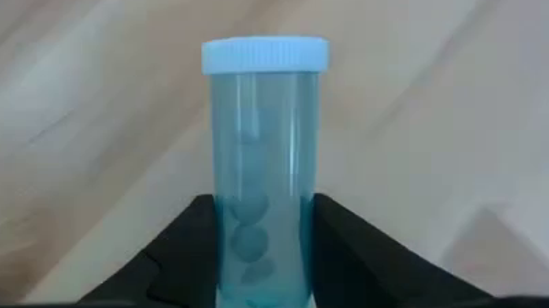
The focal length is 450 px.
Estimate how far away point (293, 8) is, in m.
0.137
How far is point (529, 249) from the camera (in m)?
0.142
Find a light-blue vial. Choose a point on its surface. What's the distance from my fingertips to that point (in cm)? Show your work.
Where the fingertips would meet: pixel (257, 217), depth ≈ 11.0 cm
Light-blue vial: pixel (262, 69), depth ≈ 8.5 cm
Forward = object depth - fingertip depth = 8.5 - 11.0 = -2.5 cm
Right of the fingertips ≈ -0.1 cm
Down from the fingertips ≈ -3.3 cm
Distance = sqrt(forward^2 + right^2 + down^2) = sqrt((-2.5)^2 + (-0.1)^2 + (-3.3)^2) = 4.1 cm
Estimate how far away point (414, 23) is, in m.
0.142
